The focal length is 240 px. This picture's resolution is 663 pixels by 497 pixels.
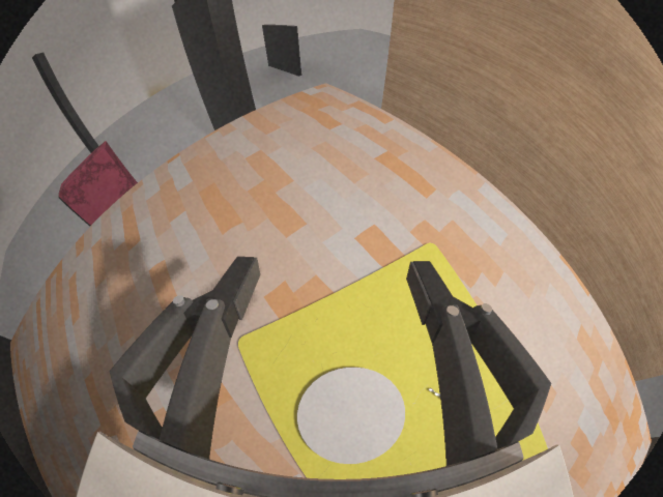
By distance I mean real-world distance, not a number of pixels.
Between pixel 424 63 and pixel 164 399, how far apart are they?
780mm

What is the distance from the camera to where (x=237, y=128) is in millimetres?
360

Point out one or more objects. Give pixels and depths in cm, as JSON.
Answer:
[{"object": "coaster", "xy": [351, 415], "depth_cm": 16.6}]

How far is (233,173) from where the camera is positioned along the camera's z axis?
30.5 cm

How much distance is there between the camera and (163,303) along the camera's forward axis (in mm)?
217

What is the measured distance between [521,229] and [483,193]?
0.078 metres

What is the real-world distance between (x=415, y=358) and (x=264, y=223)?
0.705 ft

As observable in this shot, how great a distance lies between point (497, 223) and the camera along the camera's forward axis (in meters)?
0.262

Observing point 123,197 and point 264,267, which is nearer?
point 264,267

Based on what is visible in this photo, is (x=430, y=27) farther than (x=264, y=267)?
Yes

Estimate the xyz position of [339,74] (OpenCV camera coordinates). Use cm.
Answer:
(8.7, -195.2, 213.4)

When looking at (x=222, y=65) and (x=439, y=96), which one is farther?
(x=222, y=65)

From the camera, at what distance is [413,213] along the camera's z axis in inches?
10.52

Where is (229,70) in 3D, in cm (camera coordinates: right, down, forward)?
(-40.8, -71.1, 69.3)

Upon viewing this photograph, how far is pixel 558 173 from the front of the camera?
0.319m

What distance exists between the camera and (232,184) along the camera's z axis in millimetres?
294

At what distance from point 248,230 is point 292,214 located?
0.055m

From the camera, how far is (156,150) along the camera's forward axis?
1612 mm
